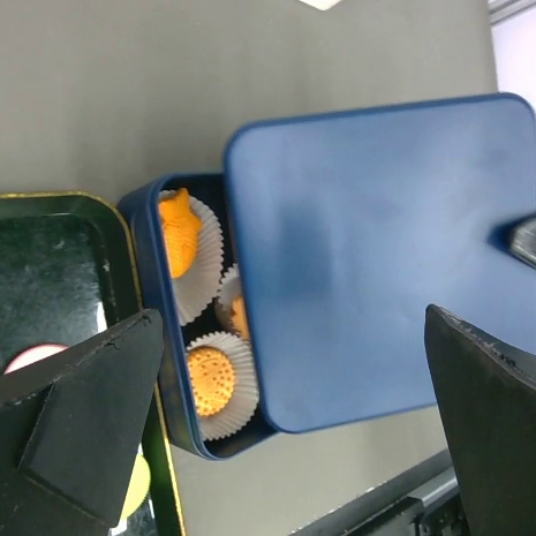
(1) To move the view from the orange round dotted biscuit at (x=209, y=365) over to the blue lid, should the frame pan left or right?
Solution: right
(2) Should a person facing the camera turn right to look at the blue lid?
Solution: no
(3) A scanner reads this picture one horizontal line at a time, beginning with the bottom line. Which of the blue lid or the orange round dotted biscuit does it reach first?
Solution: the orange round dotted biscuit
